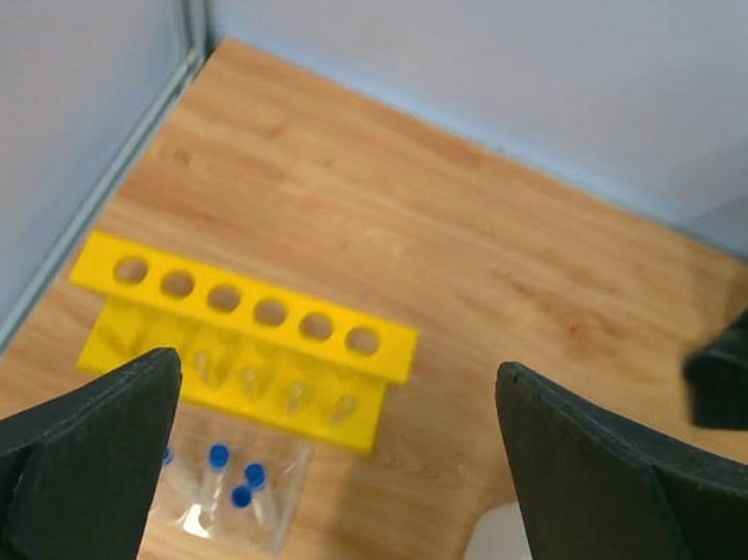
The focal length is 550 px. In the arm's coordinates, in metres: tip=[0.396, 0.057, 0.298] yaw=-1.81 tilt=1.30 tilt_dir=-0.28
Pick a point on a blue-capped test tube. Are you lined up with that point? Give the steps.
Blue-capped test tube: pixel (255, 472)
Where the gripper would land if it went straight down: (276, 483)
Gap right in the picture: about -0.017 m
Gap up in the picture: about -0.003 m
Picture right, in the arm's axes = (cos(yaw), sin(yaw)) = (cos(-1.81), sin(-1.81)) = (-0.237, -0.972)
Picture up, in the arm's axes = (-sin(yaw), cos(yaw)) = (0.972, -0.237)
Move = gap right * picture right + gap up * picture up = -0.017 * (-0.237, -0.972) + (-0.003) * (0.972, -0.237) = (0.001, 0.017) m
Target = tip + move = (0.396, 0.057) + (0.001, 0.017) = (0.397, 0.074) m
Length of the move = sqrt(0.001^2 + 0.017^2) = 0.017 m
Lined up (within 0.02 m)? 0.017 < 0.02, so yes
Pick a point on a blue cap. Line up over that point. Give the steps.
Blue cap: pixel (219, 457)
Where the gripper would land if it went straight down: (276, 483)
Gap right in the picture: about -0.040 m
Gap up in the picture: about 0.006 m
Picture right, in the arm's axes = (cos(yaw), sin(yaw)) = (cos(-1.81), sin(-1.81)) = (-0.237, -0.972)
Picture up, in the arm's axes = (-sin(yaw), cos(yaw)) = (0.972, -0.237)
Move = gap right * picture right + gap up * picture up = -0.040 * (-0.237, -0.972) + 0.006 * (0.972, -0.237) = (0.015, 0.037) m
Target = tip + move = (0.396, 0.057) + (0.015, 0.037) = (0.411, 0.094) m
Length of the move = sqrt(0.015^2 + 0.037^2) = 0.040 m
Lined up to begin with (within 0.02 m)? 0.040 >= 0.02, so no
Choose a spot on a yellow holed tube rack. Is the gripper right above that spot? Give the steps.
Yellow holed tube rack: pixel (287, 381)
Where the gripper would land if it went straight down: (276, 483)
Gap right in the picture: about 0.002 m
Gap up in the picture: about 0.075 m
Picture right, in the arm's axes = (cos(yaw), sin(yaw)) = (cos(-1.81), sin(-1.81)) = (-0.237, -0.972)
Picture up, in the arm's axes = (-sin(yaw), cos(yaw)) = (0.972, -0.237)
Move = gap right * picture right + gap up * picture up = 0.002 * (-0.237, -0.972) + 0.075 * (0.972, -0.237) = (0.072, -0.020) m
Target = tip + move = (0.396, 0.057) + (0.072, -0.020) = (0.468, 0.037) m
Length of the move = sqrt(0.072^2 + (-0.020)^2) = 0.075 m
Lined up (within 0.02 m)? 0.075 >= 0.02, so no
